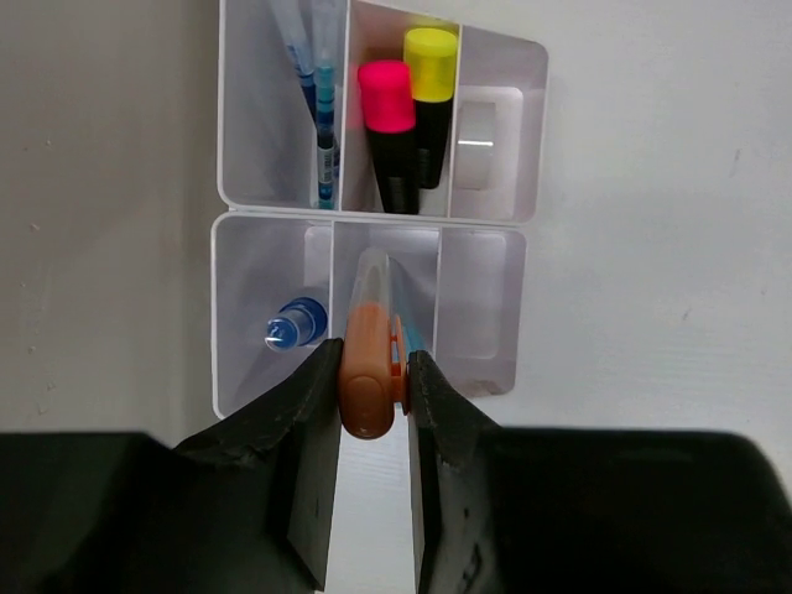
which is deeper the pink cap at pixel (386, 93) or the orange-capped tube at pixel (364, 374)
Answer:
pink cap
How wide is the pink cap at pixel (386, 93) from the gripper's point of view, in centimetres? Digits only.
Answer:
2.5
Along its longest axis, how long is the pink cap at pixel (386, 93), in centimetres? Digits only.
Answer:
3.6
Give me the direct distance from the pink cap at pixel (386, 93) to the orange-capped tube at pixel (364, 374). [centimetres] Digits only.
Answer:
16.7
